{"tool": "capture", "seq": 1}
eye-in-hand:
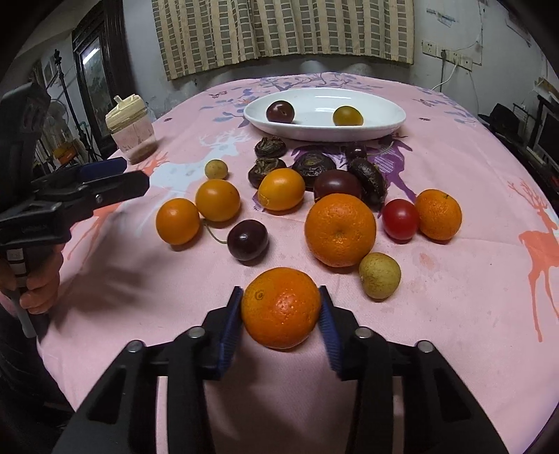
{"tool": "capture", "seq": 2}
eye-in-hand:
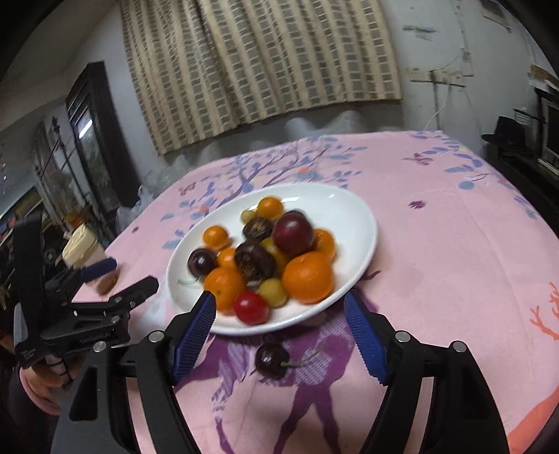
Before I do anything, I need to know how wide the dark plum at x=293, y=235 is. 1.4 in
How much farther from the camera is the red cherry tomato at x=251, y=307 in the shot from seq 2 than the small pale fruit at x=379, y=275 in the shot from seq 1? 2.1 in
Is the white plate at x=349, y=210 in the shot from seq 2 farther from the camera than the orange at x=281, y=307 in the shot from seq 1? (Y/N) Y
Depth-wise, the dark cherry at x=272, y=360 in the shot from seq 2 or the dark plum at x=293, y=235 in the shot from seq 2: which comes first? the dark cherry
